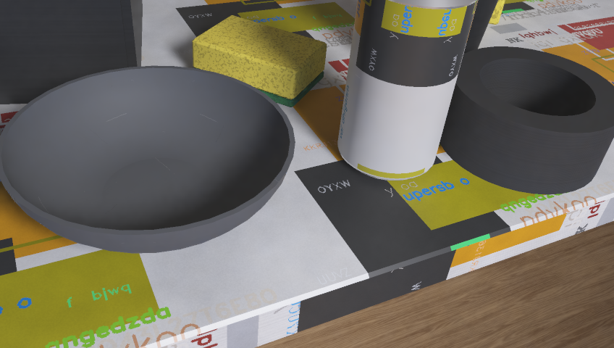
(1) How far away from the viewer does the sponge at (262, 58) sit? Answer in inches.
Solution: 17.0 inches
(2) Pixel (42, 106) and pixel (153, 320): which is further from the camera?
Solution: pixel (42, 106)
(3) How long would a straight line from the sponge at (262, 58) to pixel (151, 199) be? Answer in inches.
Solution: 5.7 inches
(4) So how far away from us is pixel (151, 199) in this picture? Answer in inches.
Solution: 13.5 inches
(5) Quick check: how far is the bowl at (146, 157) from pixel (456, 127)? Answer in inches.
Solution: 8.0 inches
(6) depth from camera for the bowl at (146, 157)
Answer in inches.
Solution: 14.6 inches
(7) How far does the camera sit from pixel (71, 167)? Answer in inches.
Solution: 13.7 inches
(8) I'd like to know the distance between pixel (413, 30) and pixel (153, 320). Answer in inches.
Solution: 7.7 inches
